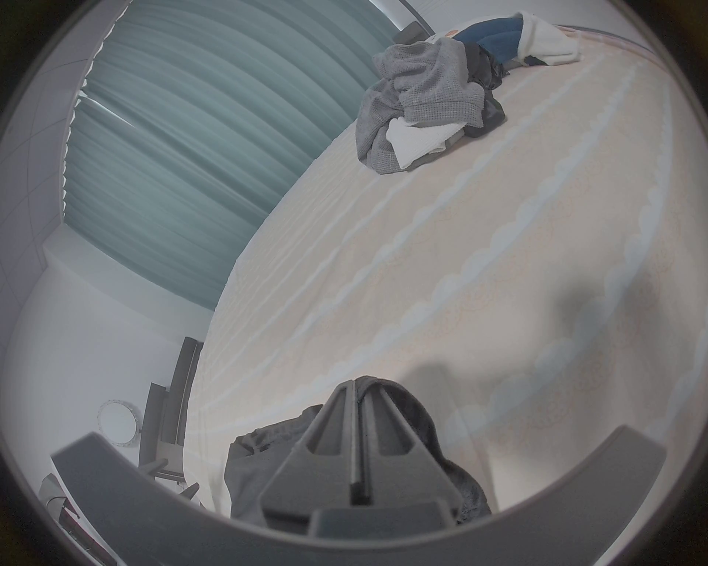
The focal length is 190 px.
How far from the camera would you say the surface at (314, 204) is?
~17.8 in
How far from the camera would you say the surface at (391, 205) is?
~8.5 in
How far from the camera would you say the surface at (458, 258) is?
~5.1 in
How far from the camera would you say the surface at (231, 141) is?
~39.7 in
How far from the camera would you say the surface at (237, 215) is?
~55.5 in
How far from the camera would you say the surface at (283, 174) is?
~49.8 in
